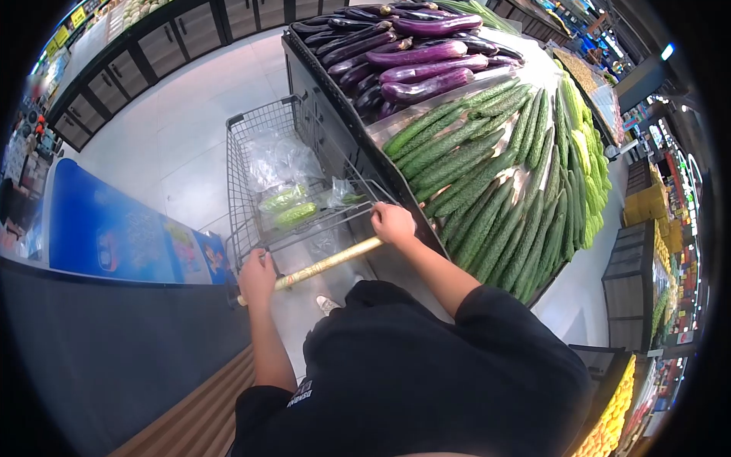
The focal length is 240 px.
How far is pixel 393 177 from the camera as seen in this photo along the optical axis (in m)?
0.69

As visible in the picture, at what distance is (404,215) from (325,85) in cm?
57.9

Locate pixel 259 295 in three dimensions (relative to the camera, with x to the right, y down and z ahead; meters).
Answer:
(-0.216, 0.138, 0.435)

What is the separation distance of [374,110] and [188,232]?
95.8cm

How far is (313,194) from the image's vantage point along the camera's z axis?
3.440ft

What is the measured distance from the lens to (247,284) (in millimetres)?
445

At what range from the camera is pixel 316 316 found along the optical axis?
1235mm

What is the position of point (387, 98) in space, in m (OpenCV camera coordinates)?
(0.065, -0.363, 0.582)

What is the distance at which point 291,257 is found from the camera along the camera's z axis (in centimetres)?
136.1

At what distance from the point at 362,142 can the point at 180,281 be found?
810 millimetres

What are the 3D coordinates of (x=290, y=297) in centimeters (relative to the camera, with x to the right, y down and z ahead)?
(-42.4, 39.6, 125.2)

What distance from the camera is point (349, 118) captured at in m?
0.72

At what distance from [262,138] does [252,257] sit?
718mm

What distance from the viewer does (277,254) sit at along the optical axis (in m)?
1.34

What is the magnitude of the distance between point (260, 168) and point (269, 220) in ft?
0.81

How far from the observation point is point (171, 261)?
24.47 inches

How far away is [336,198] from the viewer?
86.3 cm
